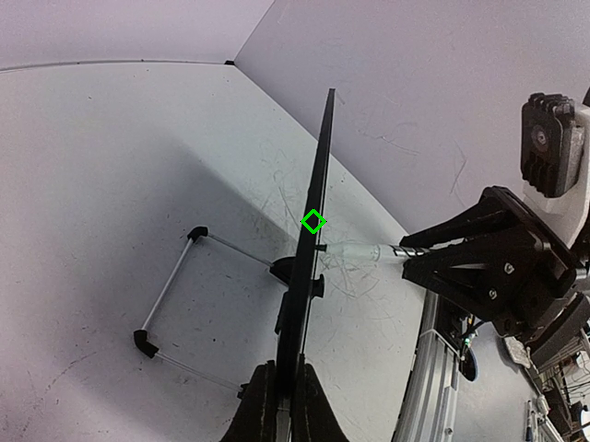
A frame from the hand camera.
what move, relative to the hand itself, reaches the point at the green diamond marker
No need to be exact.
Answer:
right: 1 cm, up: 4 cm, forward: 4 cm
